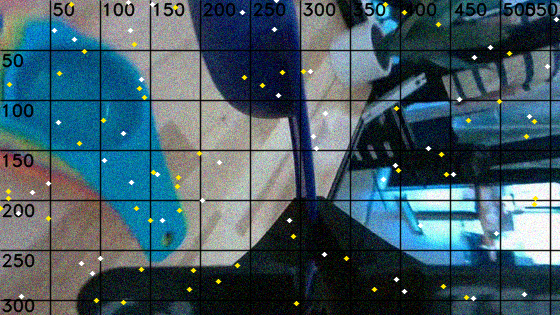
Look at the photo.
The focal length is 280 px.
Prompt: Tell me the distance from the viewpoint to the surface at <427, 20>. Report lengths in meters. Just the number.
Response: 0.435

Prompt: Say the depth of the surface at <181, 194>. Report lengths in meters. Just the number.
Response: 0.247

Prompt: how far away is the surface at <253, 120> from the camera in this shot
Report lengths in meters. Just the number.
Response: 0.334

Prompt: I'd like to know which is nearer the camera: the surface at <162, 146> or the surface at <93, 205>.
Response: surface at <93, 205>

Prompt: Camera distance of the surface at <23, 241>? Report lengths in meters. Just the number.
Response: 0.162

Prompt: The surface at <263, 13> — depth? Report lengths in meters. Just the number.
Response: 0.072

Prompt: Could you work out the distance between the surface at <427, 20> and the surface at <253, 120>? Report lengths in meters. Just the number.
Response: 0.328

